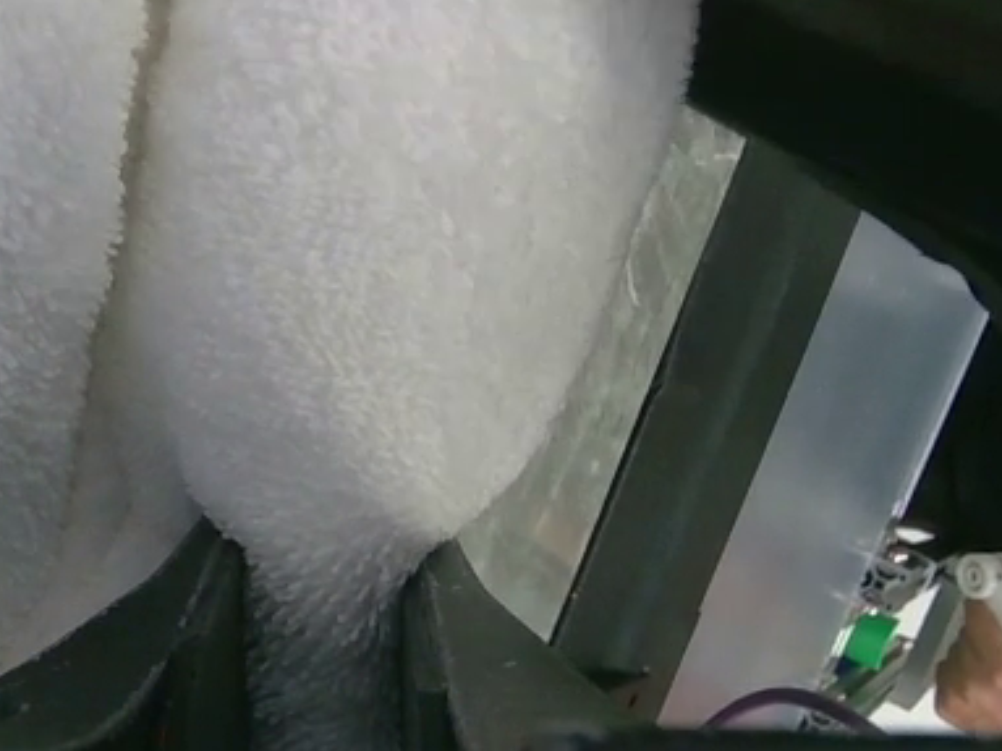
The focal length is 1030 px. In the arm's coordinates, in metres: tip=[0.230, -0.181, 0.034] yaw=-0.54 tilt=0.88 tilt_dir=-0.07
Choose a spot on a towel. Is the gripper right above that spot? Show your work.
Towel: pixel (417, 82)
Where the gripper would land: (203, 445)
Offset right in the picture ≈ 0.000 m
Offset up in the picture ≈ 0.066 m
Picture right, in the arm's axes = (cos(yaw), sin(yaw)) = (cos(-0.54), sin(-0.54)) = (0.858, -0.514)
Picture up, in the arm's axes = (-sin(yaw), cos(yaw)) = (0.514, 0.858)
Move = offset right * picture right + offset up * picture up = 0.000 * (0.858, -0.514) + 0.066 * (0.514, 0.858) = (0.034, 0.057) m
Goal = tip + move = (0.230, -0.181) + (0.034, 0.057) = (0.264, -0.124) m
Length of the move = sqrt(0.034^2 + 0.057^2) = 0.066 m
Lined up (within 0.02 m)? 0.066 >= 0.02, so no
